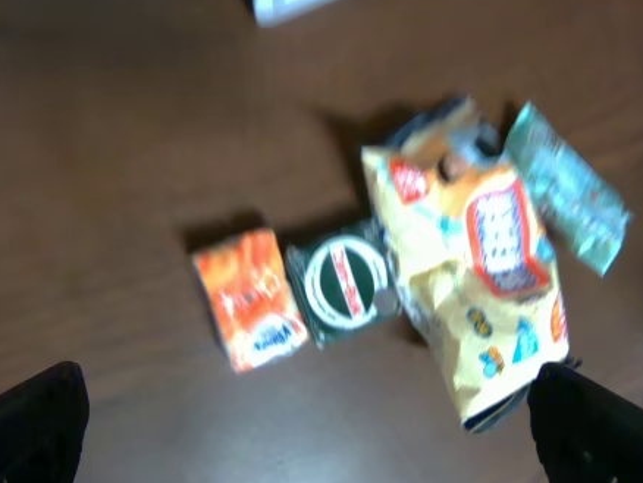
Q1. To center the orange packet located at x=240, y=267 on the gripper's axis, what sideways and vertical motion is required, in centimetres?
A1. left: 3.7 cm and down: 7.4 cm

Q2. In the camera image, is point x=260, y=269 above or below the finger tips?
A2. above

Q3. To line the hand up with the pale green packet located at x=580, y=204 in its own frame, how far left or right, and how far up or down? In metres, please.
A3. right: 0.201 m and down: 0.067 m

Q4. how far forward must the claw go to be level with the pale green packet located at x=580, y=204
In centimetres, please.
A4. 24.4 cm

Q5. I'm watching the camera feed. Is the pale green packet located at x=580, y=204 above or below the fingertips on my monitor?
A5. above

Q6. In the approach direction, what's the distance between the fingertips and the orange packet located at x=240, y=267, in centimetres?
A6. 16.8 cm

